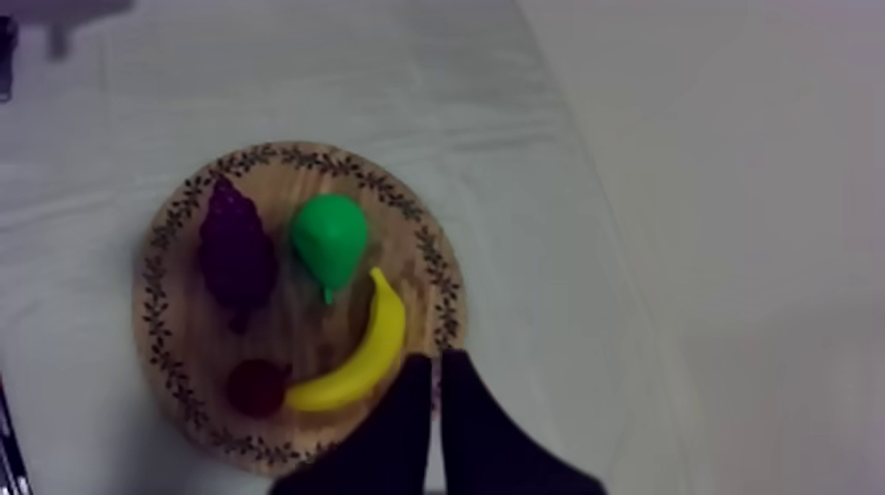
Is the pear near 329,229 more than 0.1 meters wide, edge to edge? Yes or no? No
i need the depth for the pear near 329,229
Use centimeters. 40.6 centimeters
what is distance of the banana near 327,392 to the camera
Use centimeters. 38.9 centimeters
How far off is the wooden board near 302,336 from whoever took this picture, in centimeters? 42.6 centimeters
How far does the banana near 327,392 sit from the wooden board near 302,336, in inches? 2.4 inches
